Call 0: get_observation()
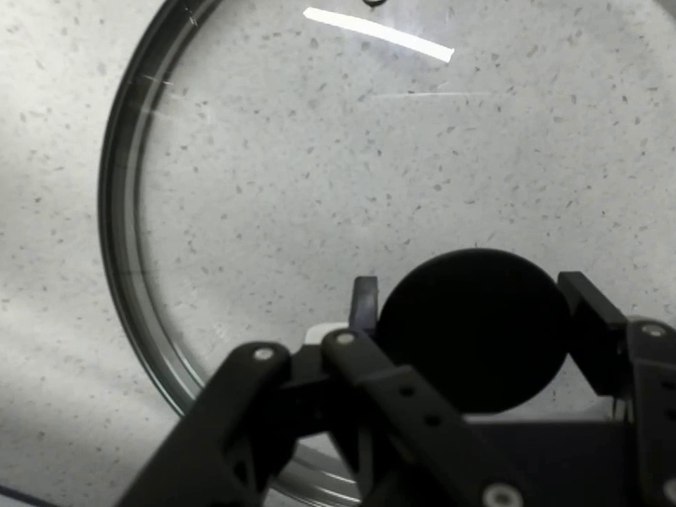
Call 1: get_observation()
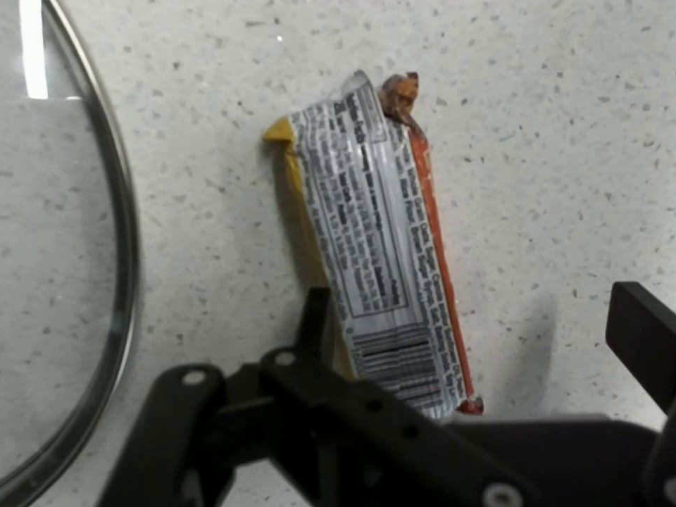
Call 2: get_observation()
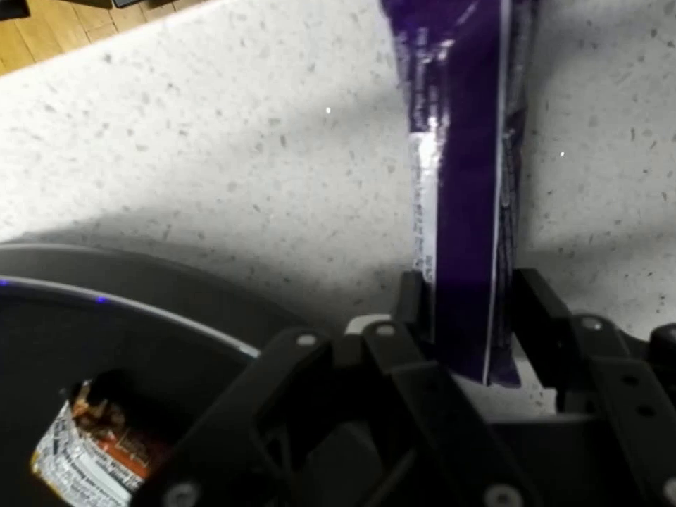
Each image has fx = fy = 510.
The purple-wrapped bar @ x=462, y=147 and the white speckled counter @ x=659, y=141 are 3.0 in apart.
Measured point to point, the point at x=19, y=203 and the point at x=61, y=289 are 3.0 in apart.
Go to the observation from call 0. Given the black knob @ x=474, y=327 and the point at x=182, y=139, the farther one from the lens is the point at x=182, y=139.
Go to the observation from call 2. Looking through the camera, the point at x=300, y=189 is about 7.0 in away.
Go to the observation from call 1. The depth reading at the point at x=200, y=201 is 6.8 in.
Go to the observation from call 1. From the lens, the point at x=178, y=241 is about 6.9 in away.
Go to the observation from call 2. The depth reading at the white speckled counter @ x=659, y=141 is 6.4 in.
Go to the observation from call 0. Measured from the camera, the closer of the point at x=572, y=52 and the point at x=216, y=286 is the point at x=572, y=52.
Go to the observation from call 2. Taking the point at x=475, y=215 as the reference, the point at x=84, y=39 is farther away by 33.4 in.
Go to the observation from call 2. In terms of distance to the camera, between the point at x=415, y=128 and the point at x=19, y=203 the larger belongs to the point at x=19, y=203.
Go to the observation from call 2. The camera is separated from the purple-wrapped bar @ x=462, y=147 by 5.5 in.
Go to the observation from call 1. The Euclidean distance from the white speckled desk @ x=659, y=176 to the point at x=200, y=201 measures 6.1 in.
